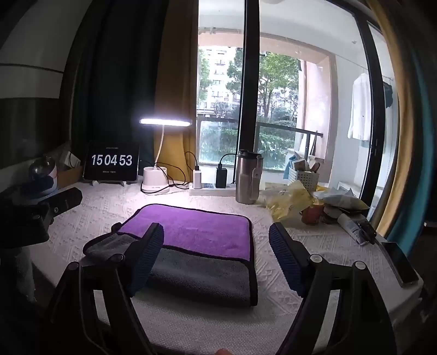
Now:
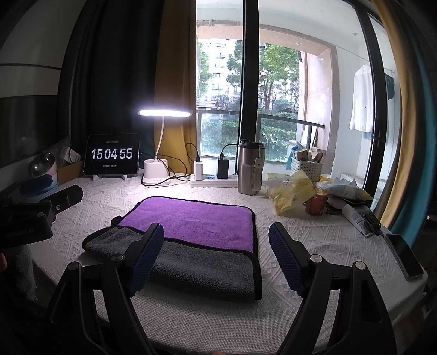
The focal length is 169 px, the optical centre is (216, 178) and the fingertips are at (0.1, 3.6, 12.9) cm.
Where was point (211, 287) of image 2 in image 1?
[208, 294]
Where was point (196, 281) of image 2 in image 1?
[195, 288]
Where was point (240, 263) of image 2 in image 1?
[236, 271]
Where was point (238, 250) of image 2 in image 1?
[235, 258]
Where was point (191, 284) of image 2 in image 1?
[189, 290]
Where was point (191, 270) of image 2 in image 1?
[190, 277]
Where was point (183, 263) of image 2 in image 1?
[182, 270]
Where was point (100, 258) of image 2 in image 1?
[100, 262]
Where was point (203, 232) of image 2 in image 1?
[201, 240]
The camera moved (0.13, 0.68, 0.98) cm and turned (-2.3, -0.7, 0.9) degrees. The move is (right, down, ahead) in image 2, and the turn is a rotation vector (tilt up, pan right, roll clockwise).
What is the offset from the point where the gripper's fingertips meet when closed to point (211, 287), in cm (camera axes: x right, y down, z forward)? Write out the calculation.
Match in image 1: (208, 294)
Lens distortion: too large to triangulate
Estimated depth ~ 18.2 cm
Right of the camera ~ -0.6 cm
Down from the camera ~ 13.9 cm
From the fingertips = (right, down, depth) - fingertips = (-0.6, 13.9, 18.2) - (0.1, 3.6, 12.9) = (-0.7, 10.3, 5.3) cm
Between the fingers? no
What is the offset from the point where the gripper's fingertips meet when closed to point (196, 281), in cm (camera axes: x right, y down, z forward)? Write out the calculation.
Match in image 1: (195, 288)
Lens distortion: too large to triangulate
Estimated depth ~ 18.8 cm
Right of the camera ~ -2.5 cm
Down from the camera ~ 13.3 cm
From the fingertips = (right, down, depth) - fingertips = (-2.5, 13.3, 18.8) - (0.1, 3.6, 12.9) = (-2.6, 9.7, 5.9) cm
Between the fingers? no
